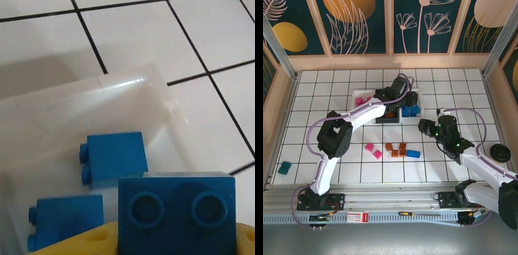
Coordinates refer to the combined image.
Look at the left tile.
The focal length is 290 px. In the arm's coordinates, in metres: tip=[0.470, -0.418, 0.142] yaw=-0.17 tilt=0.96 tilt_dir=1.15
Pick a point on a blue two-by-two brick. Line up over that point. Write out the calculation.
Blue two-by-two brick: at (178, 236)
Spot straight below the gripper: (173, 237)
Offset right in the image ~ -0.004 m
Offset up in the image ~ -0.001 m
Image right, in the arm's axes = (cos(yaw), sin(yaw)) = (cos(-0.17), sin(-0.17)) = (0.986, -0.169)
Image up, in the arm's axes = (-sin(yaw), cos(yaw)) = (0.169, 0.986)
Move = offset right * image right + offset up * image up = -0.004 * (0.986, -0.169) + (-0.001) * (0.169, 0.986) = (-0.004, 0.000) m
New position = tip + move = (0.470, -0.418) + (-0.004, 0.000) = (0.466, -0.418) m
Length of the move = sqrt((-0.004)**2 + 0.000**2) = 0.004 m
Already lined up (within 0.02 m)? 0.004 < 0.02, so yes
